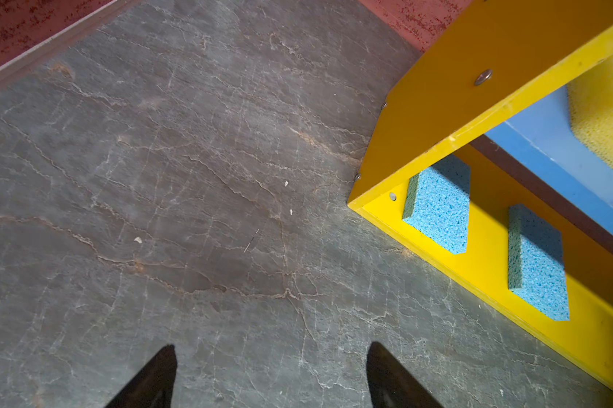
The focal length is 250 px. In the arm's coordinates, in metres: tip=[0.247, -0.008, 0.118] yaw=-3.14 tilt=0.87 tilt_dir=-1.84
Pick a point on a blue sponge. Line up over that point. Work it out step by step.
Blue sponge: pixel (535, 252)
Spot straight below the gripper: (224, 338)
Error right in the image: about 0.376 m
Error up in the image: about 0.081 m
Image right, in the arm's axes = (cos(yaw), sin(yaw)) = (cos(-3.14), sin(-3.14)) = (-1.000, -0.002)
Image up, in the arm's axes = (-sin(yaw), cos(yaw)) = (0.002, -1.000)
Move = error right * image right + error up * image up = 0.376 * (-1.000, -0.002) + 0.081 * (0.002, -1.000) = (-0.376, -0.082) m
Target = tip + move = (0.247, -0.008) + (-0.376, -0.082) = (-0.129, -0.090) m
Distance to move = sqrt((-0.376)^2 + (-0.082)^2) = 0.385 m
Lined up before the move (within 0.02 m)? 0.385 >= 0.02, so no
